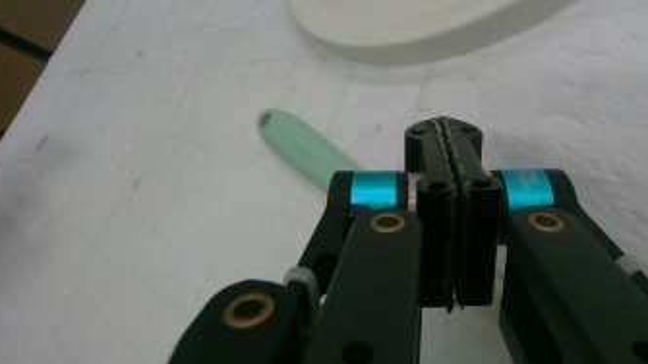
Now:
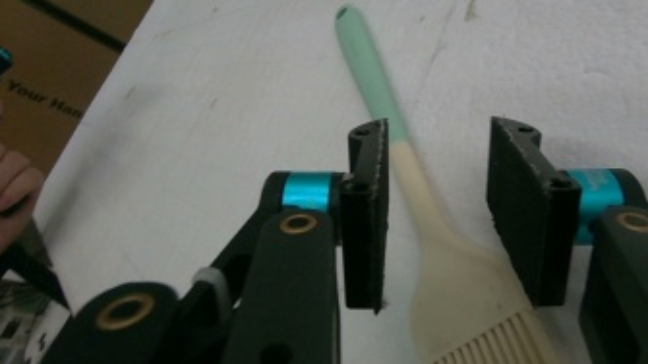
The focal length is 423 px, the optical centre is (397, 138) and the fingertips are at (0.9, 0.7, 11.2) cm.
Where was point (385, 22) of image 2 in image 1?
[334, 121]
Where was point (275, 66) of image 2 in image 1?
[207, 150]
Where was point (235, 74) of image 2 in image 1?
[160, 149]
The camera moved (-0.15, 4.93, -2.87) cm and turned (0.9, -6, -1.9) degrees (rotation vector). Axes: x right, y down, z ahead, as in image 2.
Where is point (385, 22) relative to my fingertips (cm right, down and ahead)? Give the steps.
In image 1: (334, 121)
Lens distortion: small
With the camera's turn undone = (334, 121) rotated by (-0.9, 6, 1.9) degrees = (379, 126)
Parallax in y = 126 - 22 = 104 px
Pixels from centre = 126 - 138 = -12 px
Depth = (focal length · move down - pixels from centre · move ahead) / parallax = (423 · 4.93 - (-12) · (-2.87)) / 104 = (2085.39 - 34.44) / 104 = 2050.95 / 104 = 19.7 cm
Right of the camera = (x - centre x) · depth / focal length = (385 - 397) · 19.7 / 423 = -0.6 cm
Down from the camera = (y - centre y) · depth / focal length = (22 - 138) · 19.7 / 423 = -5.4 cm
Offset = (right, down, depth) - fingertips = (-0.6, -5.4, 19.7) - (0.9, 0.7, 11.2) = (-1.5, -6.1, 8.5) cm
Between the fingers? no
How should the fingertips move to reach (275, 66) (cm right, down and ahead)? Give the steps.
In image 1: (207, 150)
Lens distortion: small
With the camera's turn undone = (207, 150) rotated by (-0.9, 6, 1.9) degrees = (258, 151)
Parallax in y = 151 - 66 = 85 px
Pixels from centre = 151 - 138 = 13 px
Depth = (focal length · move down - pixels from centre · move ahead) / parallax = (423 · 4.93 - 13 · (-2.87)) / 85 = (2085.39 - (-37.31)) / 85 = 2122.7 / 85 = 25.0 cm
Right of the camera = (x - centre x) · depth / focal length = (275 - 397) · 25.0 / 423 = -7.2 cm
Down from the camera = (y - centre y) · depth / focal length = (66 - 138) · 25.0 / 423 = -4.3 cm
Offset = (right, down, depth) - fingertips = (-7.2, -4.3, 25.0) - (0.9, 0.7, 11.2) = (-8.1, -5.0, 13.8) cm
Between the fingers? no
